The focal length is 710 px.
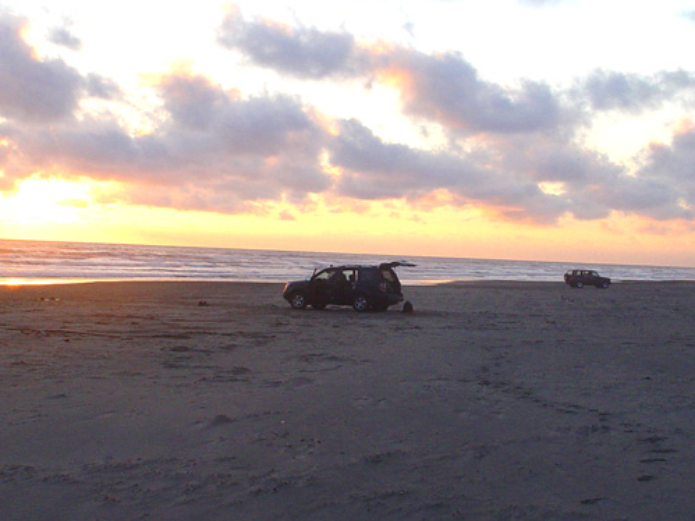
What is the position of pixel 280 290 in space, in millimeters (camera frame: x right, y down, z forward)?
(-3241, 1472, 35244)

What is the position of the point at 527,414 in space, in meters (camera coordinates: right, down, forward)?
(2.02, 1.73, 7.88)

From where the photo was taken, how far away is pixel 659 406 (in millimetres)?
8255

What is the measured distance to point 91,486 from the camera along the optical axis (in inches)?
220

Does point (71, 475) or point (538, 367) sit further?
point (538, 367)

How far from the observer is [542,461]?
6.10 meters

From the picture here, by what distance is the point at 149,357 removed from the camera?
1206 centimetres

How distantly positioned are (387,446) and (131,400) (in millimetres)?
3528

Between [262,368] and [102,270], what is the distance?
47.3 m

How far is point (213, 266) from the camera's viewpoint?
73238 millimetres

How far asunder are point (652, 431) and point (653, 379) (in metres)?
3.17

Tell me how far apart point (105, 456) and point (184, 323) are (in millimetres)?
11716

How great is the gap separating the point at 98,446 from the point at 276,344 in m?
7.46

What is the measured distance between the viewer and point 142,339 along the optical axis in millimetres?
14462

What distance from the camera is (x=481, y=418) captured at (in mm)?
7708

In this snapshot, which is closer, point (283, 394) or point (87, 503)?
point (87, 503)

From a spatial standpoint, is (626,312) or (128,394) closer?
(128,394)

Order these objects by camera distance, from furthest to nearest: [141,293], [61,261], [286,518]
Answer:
[61,261] > [141,293] > [286,518]

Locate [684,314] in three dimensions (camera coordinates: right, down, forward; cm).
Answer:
(1122, 180, 2295)

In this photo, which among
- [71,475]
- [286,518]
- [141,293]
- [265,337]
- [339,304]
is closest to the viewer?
[286,518]

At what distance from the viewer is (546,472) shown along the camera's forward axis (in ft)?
19.0

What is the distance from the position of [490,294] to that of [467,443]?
2723 cm

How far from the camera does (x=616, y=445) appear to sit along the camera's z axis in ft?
21.7
